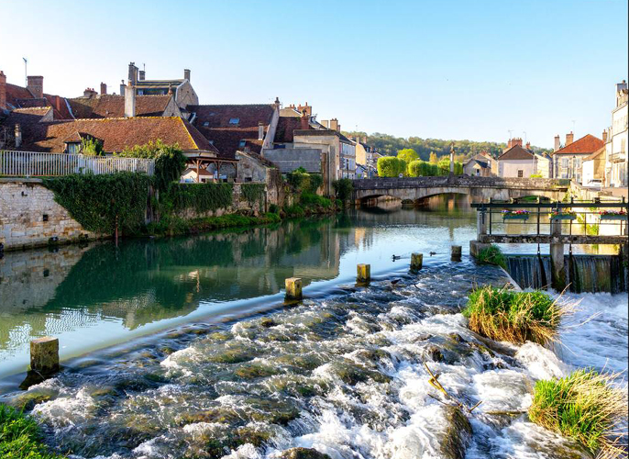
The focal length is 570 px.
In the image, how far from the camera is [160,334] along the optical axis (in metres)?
11.0

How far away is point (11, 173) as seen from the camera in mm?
22016

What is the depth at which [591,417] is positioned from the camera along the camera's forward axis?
7.05 m

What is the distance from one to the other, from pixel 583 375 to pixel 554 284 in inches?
419

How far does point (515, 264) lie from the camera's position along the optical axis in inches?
719

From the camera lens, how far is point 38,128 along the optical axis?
3472 cm

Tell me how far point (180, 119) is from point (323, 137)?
1824 cm

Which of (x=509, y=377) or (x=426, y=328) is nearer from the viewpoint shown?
(x=509, y=377)

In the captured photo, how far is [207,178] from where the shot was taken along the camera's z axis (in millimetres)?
35406

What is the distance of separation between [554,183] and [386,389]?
46.6m

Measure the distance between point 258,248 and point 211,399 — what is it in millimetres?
17401

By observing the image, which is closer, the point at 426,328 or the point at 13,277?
the point at 426,328

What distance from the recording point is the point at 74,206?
76.4 ft

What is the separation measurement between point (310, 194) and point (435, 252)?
2444 centimetres

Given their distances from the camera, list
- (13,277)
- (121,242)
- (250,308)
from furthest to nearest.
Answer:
(121,242) → (13,277) → (250,308)

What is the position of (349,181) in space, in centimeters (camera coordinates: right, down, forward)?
(333, -454, 5388)

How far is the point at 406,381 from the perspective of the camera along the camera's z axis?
8727mm

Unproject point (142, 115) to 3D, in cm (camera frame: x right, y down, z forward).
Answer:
(-1300, -863, 4319)

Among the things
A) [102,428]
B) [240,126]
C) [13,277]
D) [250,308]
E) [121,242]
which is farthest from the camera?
[240,126]

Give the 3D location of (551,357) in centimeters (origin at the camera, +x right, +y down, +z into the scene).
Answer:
(405, 218, 976)

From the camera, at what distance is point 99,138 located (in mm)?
33844

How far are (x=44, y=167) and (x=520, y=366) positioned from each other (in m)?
20.4
